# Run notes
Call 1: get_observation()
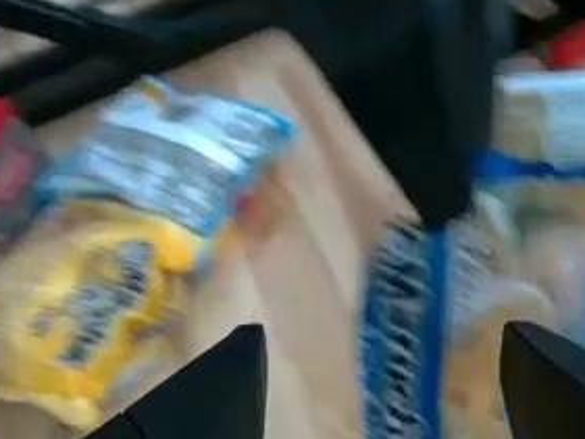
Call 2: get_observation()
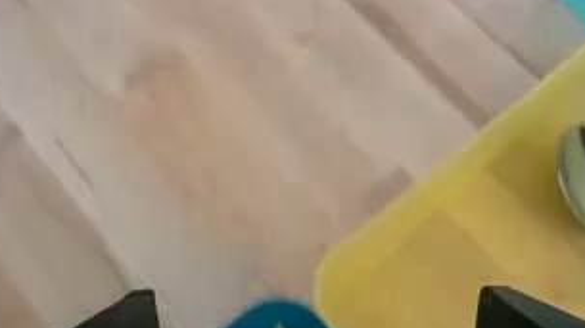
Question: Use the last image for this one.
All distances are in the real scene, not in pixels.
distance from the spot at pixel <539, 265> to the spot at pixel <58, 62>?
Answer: Approx. 264 mm.

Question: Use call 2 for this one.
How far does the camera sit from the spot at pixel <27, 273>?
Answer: Approx. 289 mm.

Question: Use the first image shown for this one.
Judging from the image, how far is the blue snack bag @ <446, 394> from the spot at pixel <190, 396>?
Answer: Approx. 75 mm.

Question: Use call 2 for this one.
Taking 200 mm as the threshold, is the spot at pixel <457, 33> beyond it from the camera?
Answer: Yes.

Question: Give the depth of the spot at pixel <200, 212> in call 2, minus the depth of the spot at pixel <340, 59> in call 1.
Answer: 162 mm.

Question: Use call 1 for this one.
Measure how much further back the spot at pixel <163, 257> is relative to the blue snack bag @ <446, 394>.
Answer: Approx. 239 mm.

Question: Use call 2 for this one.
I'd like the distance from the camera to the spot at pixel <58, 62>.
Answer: Approx. 332 mm.

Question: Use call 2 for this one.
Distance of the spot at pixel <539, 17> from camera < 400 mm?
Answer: Yes.

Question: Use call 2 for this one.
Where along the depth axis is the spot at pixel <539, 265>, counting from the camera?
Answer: Approx. 292 mm.

